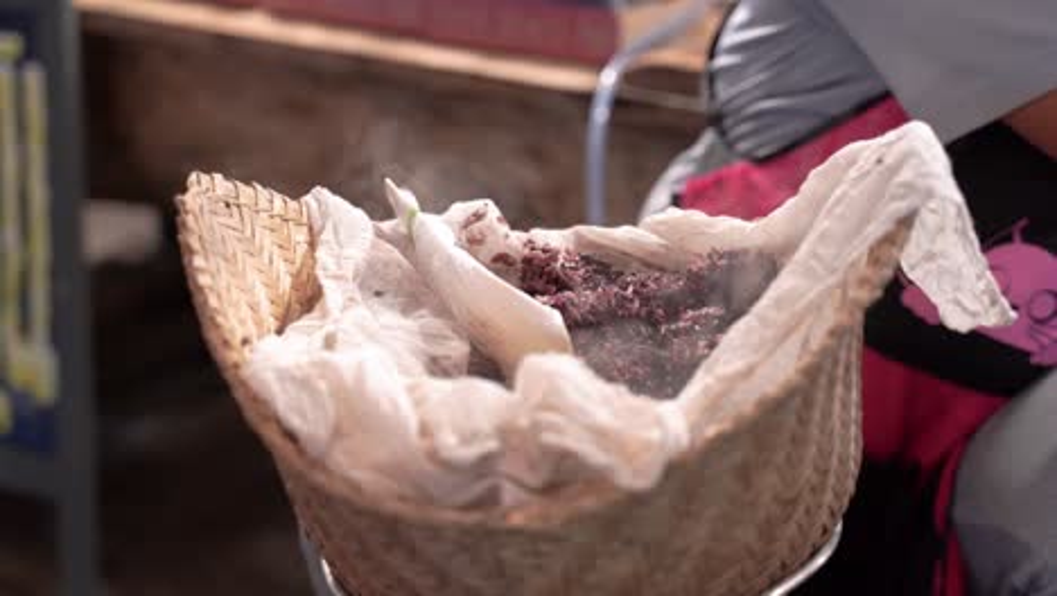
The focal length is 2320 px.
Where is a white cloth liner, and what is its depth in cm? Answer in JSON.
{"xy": [556, 407], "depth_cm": 107.9}
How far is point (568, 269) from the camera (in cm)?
125.5
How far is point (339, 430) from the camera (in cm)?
111.4
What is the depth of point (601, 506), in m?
1.072
